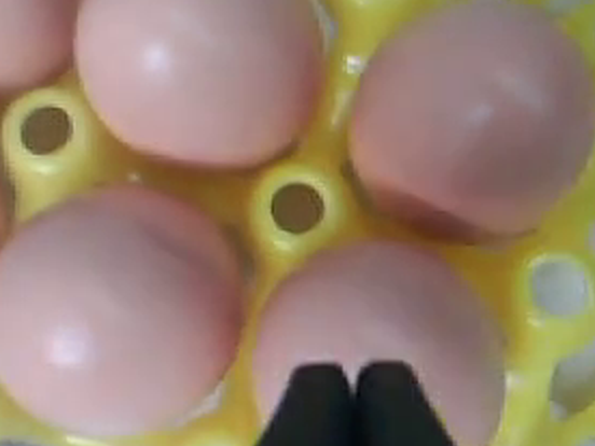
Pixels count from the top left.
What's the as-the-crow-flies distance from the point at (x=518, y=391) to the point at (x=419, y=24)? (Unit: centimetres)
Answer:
Approx. 6.5 centimetres
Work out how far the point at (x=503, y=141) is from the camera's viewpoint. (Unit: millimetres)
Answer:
Approx. 167 millimetres
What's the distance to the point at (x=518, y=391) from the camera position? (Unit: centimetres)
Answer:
Approx. 18.3 centimetres
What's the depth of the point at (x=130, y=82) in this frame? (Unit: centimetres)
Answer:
Approx. 17.4 centimetres
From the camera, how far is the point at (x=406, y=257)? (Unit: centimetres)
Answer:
Approx. 16.7 centimetres
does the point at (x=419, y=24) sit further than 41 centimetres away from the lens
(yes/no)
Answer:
No
